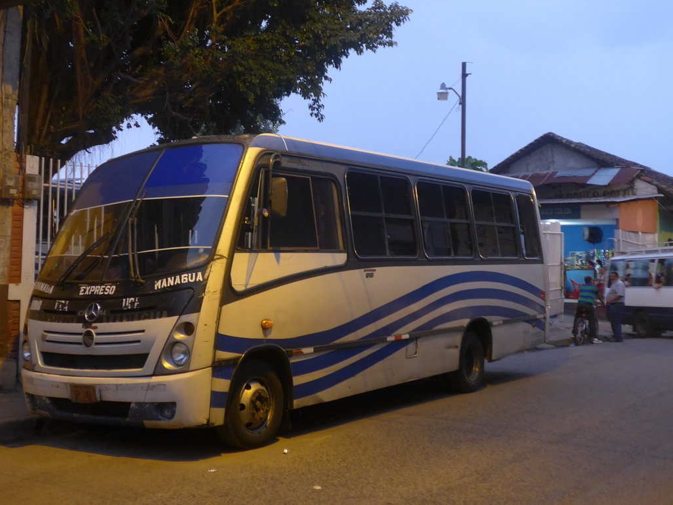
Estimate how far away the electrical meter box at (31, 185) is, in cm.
982.8
